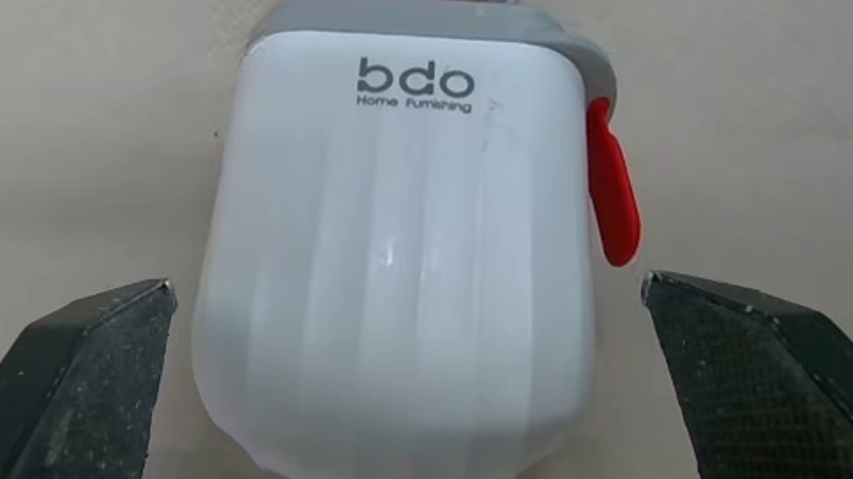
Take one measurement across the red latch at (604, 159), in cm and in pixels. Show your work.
Physical size ~ 2.9 cm
Edge pixels: (591, 103), (628, 261)
Size in the image = sqrt((628 - 591)**2 + (261 - 103)**2) = 162 px
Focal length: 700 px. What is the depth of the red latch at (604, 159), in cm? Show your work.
Distance from the camera = focal length * physical size / size in the image = 700 * 2.9 / 162 = 12.5 cm
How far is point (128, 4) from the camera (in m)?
0.181
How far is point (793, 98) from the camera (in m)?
0.164
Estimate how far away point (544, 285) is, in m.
0.100
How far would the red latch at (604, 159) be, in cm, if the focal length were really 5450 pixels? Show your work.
Distance from the camera = focal length * physical size / size in the image = 5450 * 2.9 / 162 = 97.6 cm
